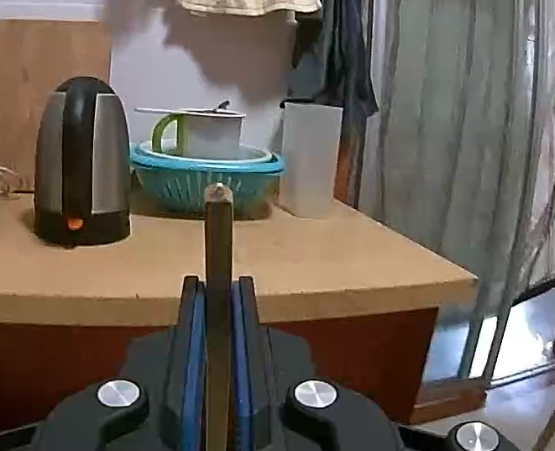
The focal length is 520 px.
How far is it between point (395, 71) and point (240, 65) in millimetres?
623

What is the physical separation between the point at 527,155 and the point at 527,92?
0.689 feet

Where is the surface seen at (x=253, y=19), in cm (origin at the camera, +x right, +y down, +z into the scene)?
(-4.8, -45.5, 108.6)

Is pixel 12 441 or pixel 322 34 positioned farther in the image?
pixel 322 34

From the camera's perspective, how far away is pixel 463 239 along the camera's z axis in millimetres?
1756

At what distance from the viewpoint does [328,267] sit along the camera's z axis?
717mm

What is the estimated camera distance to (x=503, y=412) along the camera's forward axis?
66.36 inches

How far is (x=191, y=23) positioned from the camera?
3.427ft

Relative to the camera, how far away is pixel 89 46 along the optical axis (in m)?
0.962

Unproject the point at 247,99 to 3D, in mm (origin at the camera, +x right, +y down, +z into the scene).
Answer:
(-65, -280, 1129)

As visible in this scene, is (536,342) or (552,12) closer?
(552,12)

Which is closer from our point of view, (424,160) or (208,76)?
(208,76)

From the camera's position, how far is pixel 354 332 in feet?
2.266

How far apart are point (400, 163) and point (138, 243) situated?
3.534ft

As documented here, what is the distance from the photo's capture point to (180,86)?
107.3cm

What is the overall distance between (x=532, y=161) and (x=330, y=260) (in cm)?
117.7

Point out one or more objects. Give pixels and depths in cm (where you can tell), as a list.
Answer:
- teal colander [208,175]
- wooden chopstick [215,229]
- wooden counter [69,275]: 59.0 cm
- kettle [83,161]: 65.6 cm

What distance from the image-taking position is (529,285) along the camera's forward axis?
6.602ft
